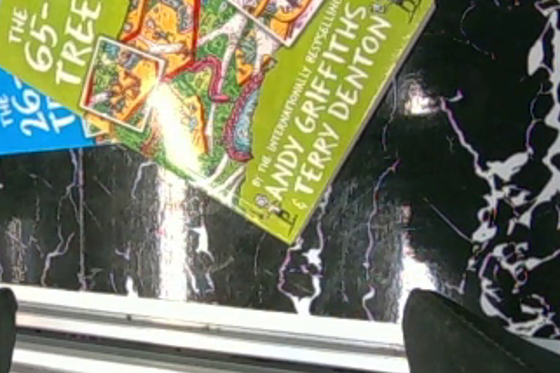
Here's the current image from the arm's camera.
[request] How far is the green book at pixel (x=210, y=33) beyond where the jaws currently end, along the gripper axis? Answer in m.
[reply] I'd say 0.195 m.
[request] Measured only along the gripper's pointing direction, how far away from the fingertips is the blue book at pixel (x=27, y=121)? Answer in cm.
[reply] About 21.4 cm, forward only.
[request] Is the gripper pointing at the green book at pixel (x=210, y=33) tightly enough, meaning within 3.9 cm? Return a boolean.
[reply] False
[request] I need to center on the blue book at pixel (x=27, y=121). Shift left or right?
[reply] Pretty sure it's left.
